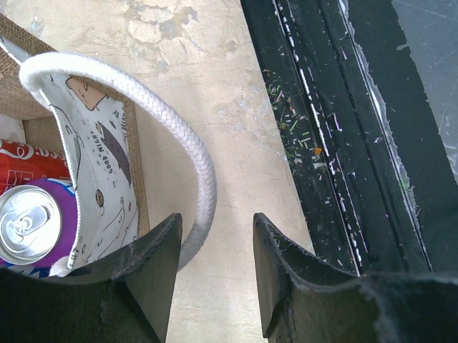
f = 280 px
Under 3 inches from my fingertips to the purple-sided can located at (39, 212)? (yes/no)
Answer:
no
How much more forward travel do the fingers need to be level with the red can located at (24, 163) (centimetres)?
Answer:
7.7
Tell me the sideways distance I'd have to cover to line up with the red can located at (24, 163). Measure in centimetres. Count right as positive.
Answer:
-16.1
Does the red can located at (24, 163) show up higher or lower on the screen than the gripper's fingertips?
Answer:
higher
